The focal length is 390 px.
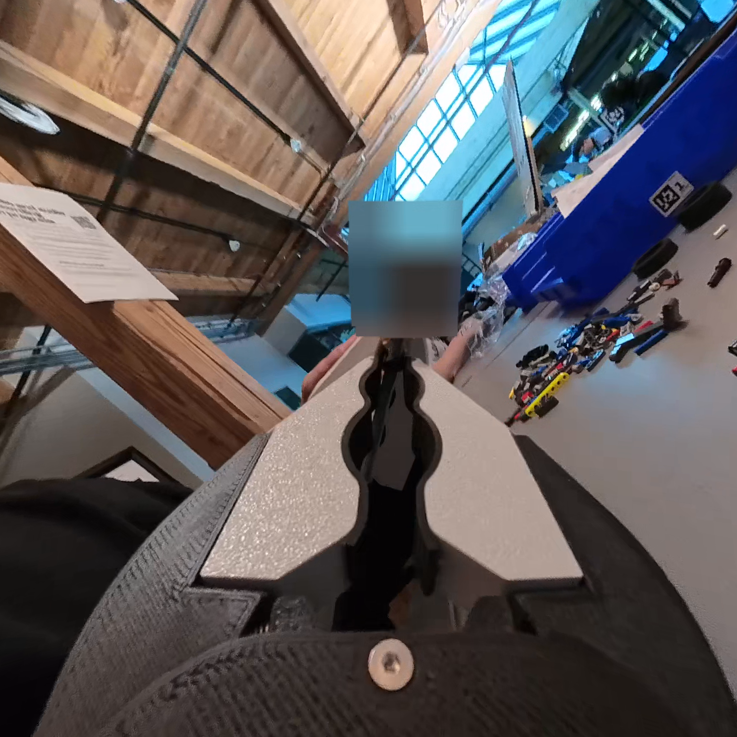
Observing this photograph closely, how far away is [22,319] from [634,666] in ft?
13.704

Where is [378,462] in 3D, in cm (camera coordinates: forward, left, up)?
(20.0, -0.7, -5.2)

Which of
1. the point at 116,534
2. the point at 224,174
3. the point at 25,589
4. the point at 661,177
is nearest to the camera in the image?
the point at 25,589

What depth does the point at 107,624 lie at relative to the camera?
57 millimetres

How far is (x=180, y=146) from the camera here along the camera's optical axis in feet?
10.300

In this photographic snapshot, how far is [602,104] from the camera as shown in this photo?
12.805ft

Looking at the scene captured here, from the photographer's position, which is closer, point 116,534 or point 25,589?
point 25,589

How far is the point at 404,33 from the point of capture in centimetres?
452.3

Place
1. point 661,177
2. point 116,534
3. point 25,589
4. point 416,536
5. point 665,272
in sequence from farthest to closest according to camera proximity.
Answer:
point 661,177 → point 665,272 → point 116,534 → point 25,589 → point 416,536

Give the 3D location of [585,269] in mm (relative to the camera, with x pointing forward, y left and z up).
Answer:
(465, -267, 115)

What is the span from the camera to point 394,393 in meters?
0.162

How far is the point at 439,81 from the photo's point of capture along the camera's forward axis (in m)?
4.905

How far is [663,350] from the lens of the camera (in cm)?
26.0

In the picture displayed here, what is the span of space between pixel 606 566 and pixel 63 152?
3567mm

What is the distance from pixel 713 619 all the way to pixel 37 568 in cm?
36.8

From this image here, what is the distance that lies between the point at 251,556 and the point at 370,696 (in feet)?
0.100

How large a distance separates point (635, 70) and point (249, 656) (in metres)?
6.490

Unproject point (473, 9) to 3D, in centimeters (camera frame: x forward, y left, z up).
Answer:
(455.6, -119.7, 391.6)

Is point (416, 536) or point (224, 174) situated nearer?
point (416, 536)

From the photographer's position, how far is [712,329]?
0.754 feet

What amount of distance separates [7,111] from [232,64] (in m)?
1.849

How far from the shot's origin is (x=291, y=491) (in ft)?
0.257
